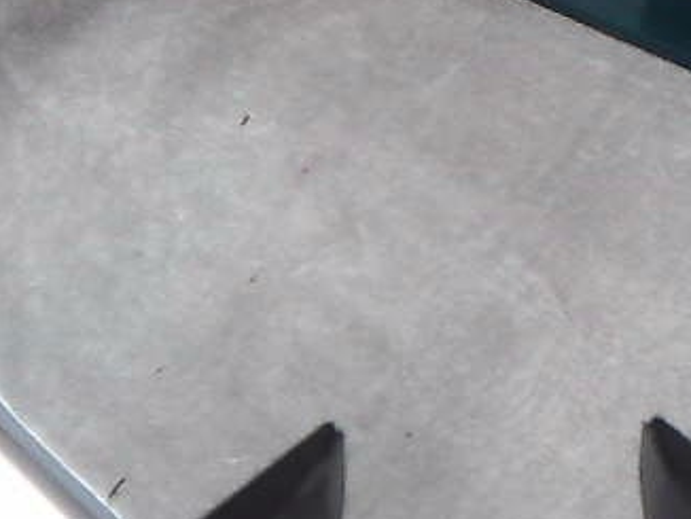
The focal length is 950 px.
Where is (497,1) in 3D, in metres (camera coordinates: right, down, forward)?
(0.063, -0.108, 0.392)

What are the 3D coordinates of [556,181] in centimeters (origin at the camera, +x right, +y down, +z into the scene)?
(7.8, -2.9, 34.7)

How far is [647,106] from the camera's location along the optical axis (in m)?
0.342

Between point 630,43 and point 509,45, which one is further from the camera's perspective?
point 509,45

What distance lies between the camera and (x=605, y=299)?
1.051 ft

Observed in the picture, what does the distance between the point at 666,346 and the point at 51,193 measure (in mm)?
288

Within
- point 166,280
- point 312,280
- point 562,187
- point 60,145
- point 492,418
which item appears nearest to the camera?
point 492,418

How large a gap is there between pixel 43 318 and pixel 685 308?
26.8 cm

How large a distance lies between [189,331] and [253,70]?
0.399 feet

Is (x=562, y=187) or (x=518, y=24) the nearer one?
(x=562, y=187)

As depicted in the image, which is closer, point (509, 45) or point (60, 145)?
point (509, 45)

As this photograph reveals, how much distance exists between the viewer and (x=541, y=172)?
351 millimetres

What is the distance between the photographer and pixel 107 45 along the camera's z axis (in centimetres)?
48.3

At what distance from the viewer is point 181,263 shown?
409 millimetres

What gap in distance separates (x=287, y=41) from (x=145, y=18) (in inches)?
3.40

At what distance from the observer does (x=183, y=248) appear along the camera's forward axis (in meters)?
0.411

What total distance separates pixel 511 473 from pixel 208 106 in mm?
220

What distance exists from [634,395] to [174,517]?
0.564 feet

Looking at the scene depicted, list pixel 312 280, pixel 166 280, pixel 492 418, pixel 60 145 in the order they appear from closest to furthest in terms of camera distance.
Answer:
pixel 492 418 < pixel 312 280 < pixel 166 280 < pixel 60 145

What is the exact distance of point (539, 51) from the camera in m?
0.372

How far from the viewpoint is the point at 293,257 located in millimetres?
385

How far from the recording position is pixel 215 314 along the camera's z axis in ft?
1.284

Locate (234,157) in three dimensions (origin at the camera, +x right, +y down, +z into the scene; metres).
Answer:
(-0.047, -0.044, 0.419)
